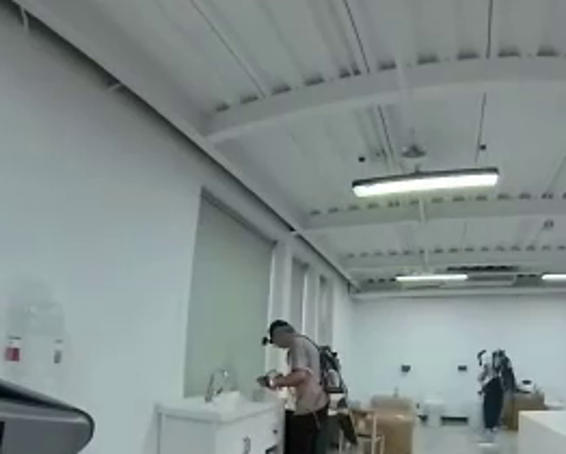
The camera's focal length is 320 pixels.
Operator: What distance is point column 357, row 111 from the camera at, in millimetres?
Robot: Around 2499 millimetres.
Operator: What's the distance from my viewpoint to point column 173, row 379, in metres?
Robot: Around 2.081 metres.
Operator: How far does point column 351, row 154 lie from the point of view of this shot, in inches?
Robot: Around 118.5 inches.
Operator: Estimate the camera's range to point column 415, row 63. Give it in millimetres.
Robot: Around 1998 millimetres.
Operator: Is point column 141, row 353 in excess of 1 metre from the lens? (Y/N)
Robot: Y.
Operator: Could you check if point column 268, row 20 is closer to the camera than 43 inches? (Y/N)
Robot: N.
